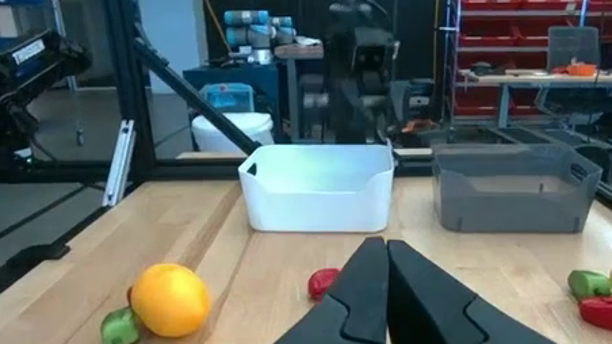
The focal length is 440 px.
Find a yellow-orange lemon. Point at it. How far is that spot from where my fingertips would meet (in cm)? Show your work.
Where the fingertips would meet: pixel (388, 257), depth ≈ 10.9 cm
Yellow-orange lemon: pixel (171, 302), depth ≈ 34.9 cm
Forward = object depth - fingertip depth = 34.9 - 10.9 = 24.0 cm
Right of the fingertips ≈ -15.0 cm
Down from the fingertips ≈ 7.7 cm
Total distance = √(forward² + right² + down²) = √(24.0² + (-15.0)² + 7.7²) = 29.3 cm
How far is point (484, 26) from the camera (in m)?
3.92
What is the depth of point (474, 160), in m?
0.66
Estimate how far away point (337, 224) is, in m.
0.55
